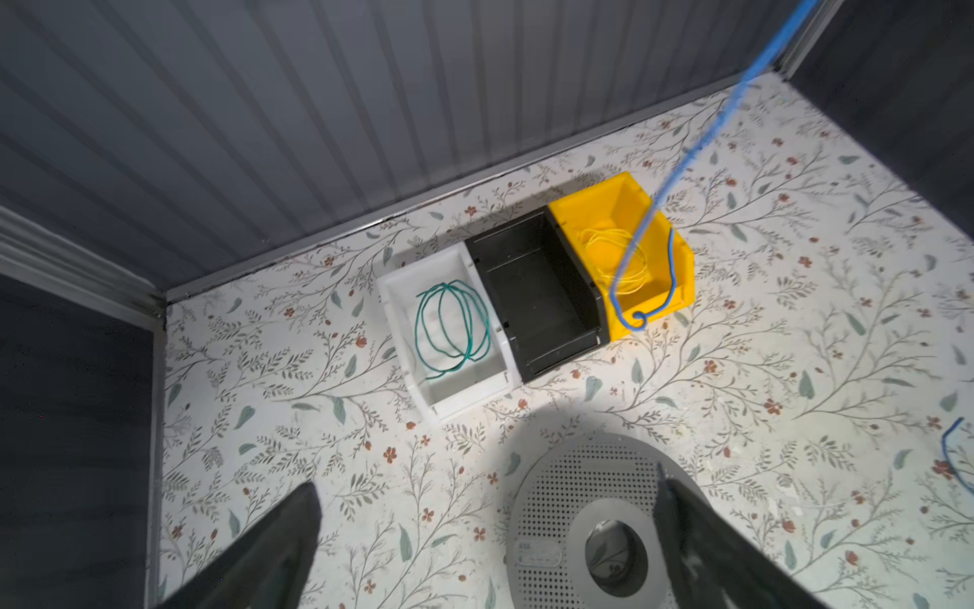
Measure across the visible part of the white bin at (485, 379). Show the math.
Actual span ≈ 18.3 cm
Edges: (413, 262), (475, 405)
Span in pixels = √((475 - 413)² + (405 - 262)²) = 156 px
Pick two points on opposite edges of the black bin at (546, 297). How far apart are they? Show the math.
Actual span ≈ 18.2 cm
Edges: (513, 220), (571, 359)
Span in pixels = √((571 - 513)² + (359 - 220)²) = 151 px
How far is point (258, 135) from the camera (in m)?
0.435
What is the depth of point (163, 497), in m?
0.426
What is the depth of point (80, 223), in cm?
44.0
